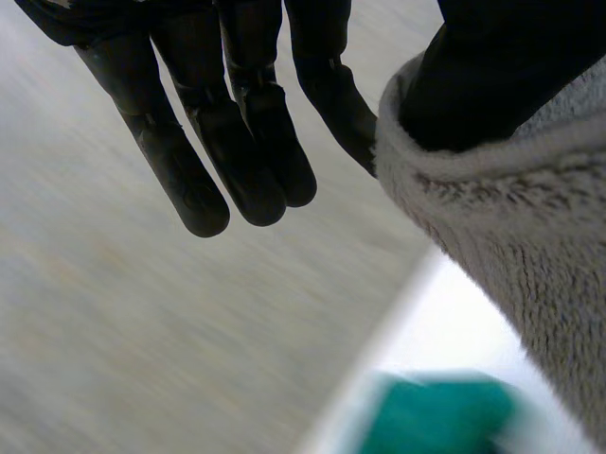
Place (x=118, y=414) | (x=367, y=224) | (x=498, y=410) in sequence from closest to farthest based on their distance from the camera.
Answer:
(x=498, y=410) < (x=118, y=414) < (x=367, y=224)

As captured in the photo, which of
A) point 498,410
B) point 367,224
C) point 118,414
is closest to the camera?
point 498,410

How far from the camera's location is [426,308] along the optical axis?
571 mm

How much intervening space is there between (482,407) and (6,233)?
0.591m

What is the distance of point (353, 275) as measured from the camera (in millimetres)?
608

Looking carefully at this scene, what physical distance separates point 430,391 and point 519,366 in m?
0.088

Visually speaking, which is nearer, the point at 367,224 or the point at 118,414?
the point at 118,414

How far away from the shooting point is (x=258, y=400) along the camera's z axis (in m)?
0.546

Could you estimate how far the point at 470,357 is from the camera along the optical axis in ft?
1.375

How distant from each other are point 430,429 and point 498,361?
0.119 m

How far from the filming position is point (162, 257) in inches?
21.08

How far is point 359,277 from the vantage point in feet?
2.002

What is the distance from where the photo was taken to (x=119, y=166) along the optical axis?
53.5 cm

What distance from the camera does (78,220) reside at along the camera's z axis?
513mm

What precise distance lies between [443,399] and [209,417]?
0.339 metres

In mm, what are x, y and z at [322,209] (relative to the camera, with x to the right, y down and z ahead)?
(30, -34, 608)

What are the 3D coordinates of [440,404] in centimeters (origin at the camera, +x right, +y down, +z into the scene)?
(12.6, 16.1, 34.0)

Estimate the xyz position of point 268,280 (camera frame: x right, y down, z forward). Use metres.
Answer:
(-0.055, 0.077, 0.571)

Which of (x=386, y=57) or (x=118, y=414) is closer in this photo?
(x=118, y=414)

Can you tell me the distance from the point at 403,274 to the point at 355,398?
0.702 feet

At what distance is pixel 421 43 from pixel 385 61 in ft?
0.304

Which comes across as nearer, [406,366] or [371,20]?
[406,366]

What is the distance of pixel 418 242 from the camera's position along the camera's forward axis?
2.120ft
